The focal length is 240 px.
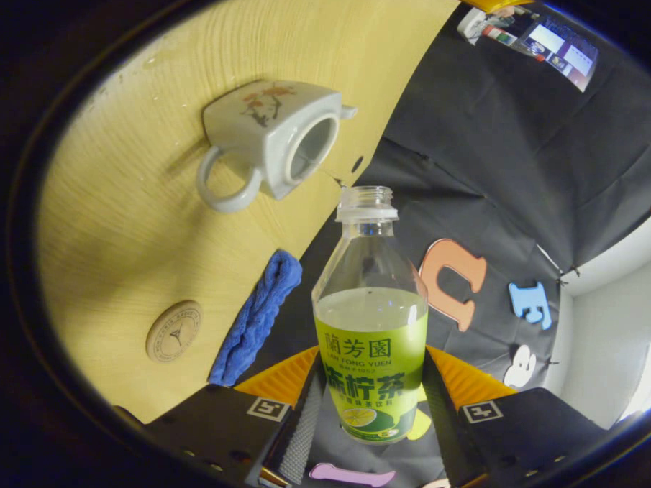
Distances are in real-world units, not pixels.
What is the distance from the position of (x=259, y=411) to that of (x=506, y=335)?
35.46 inches

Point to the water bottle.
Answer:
(370, 330)

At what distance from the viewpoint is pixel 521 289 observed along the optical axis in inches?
24.04

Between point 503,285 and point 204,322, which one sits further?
point 503,285

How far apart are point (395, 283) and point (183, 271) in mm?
181

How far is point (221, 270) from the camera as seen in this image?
24.9 centimetres

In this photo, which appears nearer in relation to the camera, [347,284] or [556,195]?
[347,284]

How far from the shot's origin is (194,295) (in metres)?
0.215

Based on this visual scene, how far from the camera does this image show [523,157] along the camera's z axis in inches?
23.15

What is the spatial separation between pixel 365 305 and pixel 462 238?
0.668m

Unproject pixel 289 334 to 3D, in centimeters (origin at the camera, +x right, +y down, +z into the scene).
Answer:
(-10.4, 26.5, 58.2)

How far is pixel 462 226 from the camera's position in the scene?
633 mm

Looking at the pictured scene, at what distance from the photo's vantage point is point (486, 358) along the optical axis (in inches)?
23.18

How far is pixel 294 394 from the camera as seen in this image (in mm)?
81

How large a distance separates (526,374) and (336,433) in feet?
2.690

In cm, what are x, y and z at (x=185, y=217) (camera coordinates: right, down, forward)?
(-10.8, -2.5, 15.6)

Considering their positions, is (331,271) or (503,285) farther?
(503,285)

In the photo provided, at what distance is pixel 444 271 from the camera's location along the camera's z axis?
2.039 ft
